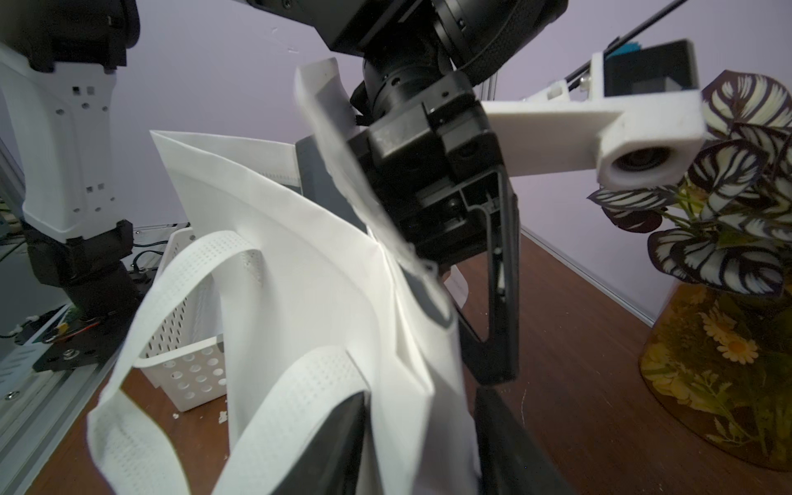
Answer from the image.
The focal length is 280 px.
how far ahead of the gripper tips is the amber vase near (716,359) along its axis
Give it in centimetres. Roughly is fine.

approximately 13 centimetres

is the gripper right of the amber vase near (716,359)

no

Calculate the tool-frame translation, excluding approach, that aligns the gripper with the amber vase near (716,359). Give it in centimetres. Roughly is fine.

28 centimetres to the right, 11 centimetres down

